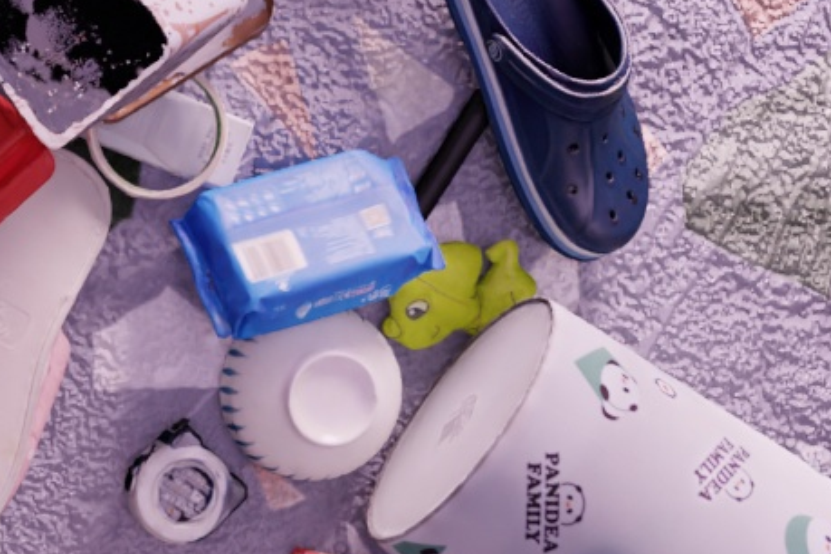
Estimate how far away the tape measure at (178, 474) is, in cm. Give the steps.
Opposite edges: (143, 451), (215, 531)
Physical span: about 6.7 cm
Span in pixels = sqrt((215 - 143)^2 + (531 - 451)^2) = 108 px
Focal length: about 1660 px
Depth = focal length * physical span / span in pixels = 1660 * 6.7 / 108 = 103.0 cm
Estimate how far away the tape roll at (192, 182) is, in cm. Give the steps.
Opposite edges: (96, 171), (225, 103)
Physical span: about 8.9 cm
Span in pixels = sqrt((225 - 96)^2 + (171 - 103)^2) = 146 px
Depth = focal length * physical span / span in pixels = 1660 * 8.9 / 146 = 101.2 cm
